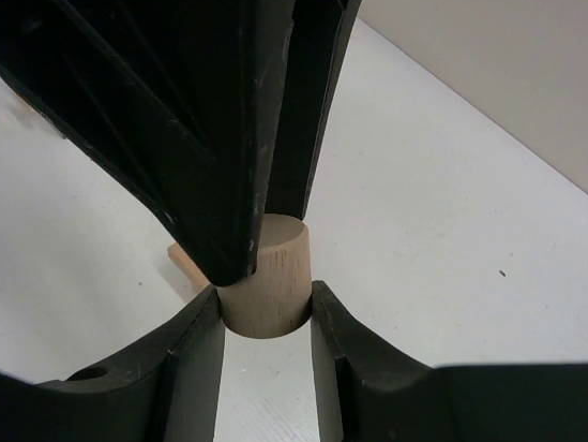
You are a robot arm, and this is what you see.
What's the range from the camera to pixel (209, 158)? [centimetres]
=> 9.1 centimetres
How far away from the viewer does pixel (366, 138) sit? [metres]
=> 0.498 metres
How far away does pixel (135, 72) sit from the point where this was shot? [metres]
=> 0.084 metres
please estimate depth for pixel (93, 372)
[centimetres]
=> 7.3 centimetres
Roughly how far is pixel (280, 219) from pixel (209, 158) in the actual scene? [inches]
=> 1.9 inches
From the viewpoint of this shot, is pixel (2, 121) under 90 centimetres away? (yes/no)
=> yes
